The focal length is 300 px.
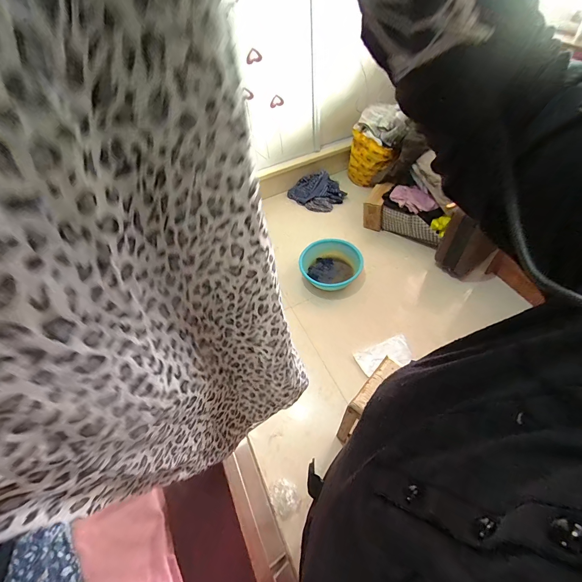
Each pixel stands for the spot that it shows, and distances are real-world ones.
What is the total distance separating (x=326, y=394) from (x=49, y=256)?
4.399 feet

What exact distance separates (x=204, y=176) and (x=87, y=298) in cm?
11.4

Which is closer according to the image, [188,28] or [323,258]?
[188,28]

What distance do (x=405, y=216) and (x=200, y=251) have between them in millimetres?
1822

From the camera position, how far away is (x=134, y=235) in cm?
20.3

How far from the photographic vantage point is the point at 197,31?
0.159 metres

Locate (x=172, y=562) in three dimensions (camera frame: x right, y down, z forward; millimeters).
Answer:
(-203, 467, 520)

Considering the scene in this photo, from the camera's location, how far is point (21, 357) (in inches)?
6.27

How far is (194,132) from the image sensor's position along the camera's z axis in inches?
7.74

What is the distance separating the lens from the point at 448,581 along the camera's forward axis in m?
0.139

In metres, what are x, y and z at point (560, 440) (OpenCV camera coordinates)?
(0.130, 0.072, 0.146)

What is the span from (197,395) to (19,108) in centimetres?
29.6

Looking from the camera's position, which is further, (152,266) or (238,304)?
(238,304)

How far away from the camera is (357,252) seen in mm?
1782

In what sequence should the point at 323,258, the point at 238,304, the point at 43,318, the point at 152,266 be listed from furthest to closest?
the point at 323,258 > the point at 238,304 > the point at 152,266 > the point at 43,318

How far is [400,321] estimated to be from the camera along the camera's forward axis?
230.5cm

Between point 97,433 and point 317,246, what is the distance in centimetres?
168.2

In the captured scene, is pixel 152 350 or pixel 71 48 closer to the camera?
pixel 71 48

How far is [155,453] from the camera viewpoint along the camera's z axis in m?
0.306

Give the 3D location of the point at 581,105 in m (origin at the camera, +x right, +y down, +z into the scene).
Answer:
(0.169, -0.108, 0.176)

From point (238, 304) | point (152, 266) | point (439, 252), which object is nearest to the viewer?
point (152, 266)

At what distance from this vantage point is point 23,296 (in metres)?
0.151

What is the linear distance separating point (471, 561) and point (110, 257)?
0.245 m
